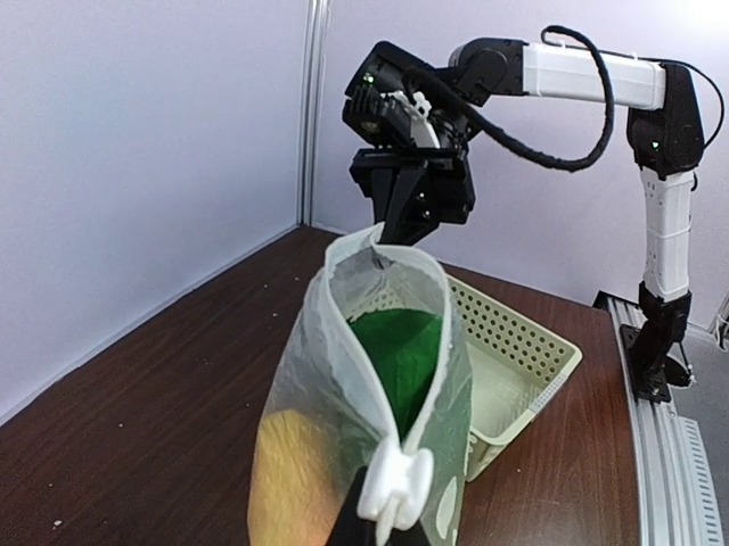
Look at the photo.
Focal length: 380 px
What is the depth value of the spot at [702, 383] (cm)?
48.4 centimetres.
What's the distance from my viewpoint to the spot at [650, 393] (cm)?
45.4 centimetres.
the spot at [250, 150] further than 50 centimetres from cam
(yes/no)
Yes.
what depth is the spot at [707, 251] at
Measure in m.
0.576 metres.
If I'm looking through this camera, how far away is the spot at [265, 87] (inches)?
25.7 inches.
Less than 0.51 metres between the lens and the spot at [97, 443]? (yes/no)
Yes.
